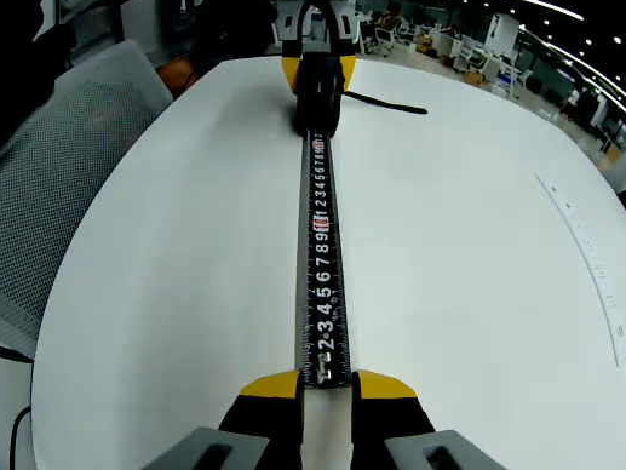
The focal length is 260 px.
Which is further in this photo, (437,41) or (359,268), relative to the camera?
(437,41)

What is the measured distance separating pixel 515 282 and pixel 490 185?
128mm

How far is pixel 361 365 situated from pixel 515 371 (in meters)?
0.117

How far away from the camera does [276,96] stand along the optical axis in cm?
33.8

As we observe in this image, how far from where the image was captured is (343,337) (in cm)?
12.8

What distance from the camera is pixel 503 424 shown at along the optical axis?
0.318 feet

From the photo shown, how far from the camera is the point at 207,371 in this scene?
122mm

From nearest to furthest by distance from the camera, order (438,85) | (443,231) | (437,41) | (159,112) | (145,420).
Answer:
(145,420) → (443,231) → (159,112) → (438,85) → (437,41)

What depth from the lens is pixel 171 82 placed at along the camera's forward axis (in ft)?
2.666

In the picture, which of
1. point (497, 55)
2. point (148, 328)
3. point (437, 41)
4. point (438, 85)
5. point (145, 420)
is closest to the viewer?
point (145, 420)

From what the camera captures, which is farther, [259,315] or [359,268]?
[359,268]

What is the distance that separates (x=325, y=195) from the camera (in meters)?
0.193

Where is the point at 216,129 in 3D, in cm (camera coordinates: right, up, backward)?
(-11.7, 12.7, -27.4)

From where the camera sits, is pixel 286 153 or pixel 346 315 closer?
pixel 346 315

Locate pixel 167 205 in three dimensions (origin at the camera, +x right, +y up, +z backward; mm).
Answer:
(-126, 27, -196)

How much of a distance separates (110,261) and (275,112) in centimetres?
25.6

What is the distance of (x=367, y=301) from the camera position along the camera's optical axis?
0.153m

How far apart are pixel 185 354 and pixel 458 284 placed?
188 millimetres

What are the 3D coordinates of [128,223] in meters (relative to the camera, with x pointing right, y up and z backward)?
(-0.161, 0.012, -0.182)

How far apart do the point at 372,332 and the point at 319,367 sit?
1.64 inches

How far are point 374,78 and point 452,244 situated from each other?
402mm

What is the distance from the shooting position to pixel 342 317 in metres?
0.135

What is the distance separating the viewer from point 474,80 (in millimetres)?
2965
